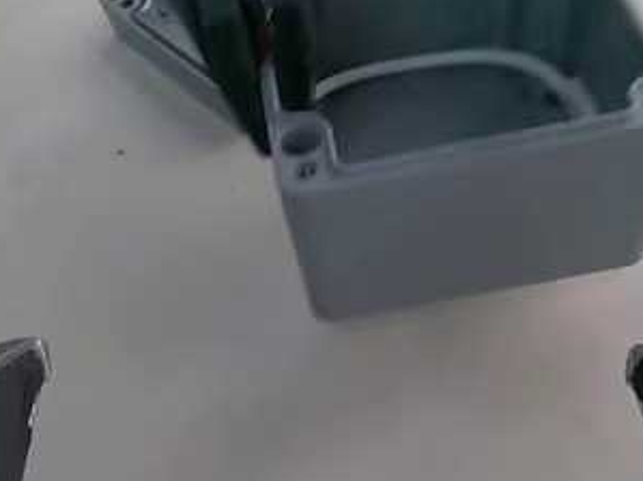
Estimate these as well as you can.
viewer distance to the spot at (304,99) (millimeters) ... 164
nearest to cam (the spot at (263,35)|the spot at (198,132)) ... spot at (263,35)
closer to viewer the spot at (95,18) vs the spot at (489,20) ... spot at (489,20)
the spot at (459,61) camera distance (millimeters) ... 201
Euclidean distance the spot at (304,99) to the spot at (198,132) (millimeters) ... 102
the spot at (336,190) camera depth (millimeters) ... 142
